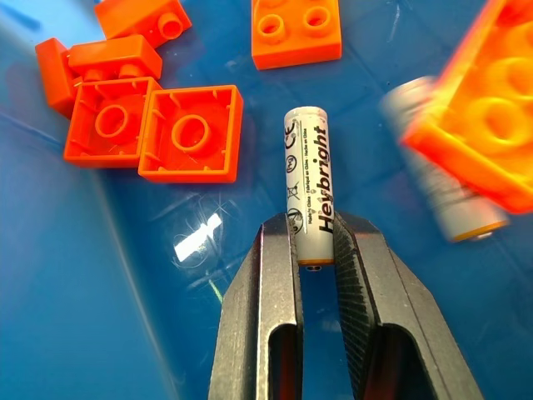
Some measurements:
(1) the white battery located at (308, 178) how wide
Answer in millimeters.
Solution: About 14 mm.
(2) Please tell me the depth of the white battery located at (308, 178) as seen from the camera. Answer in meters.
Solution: About 0.103 m.
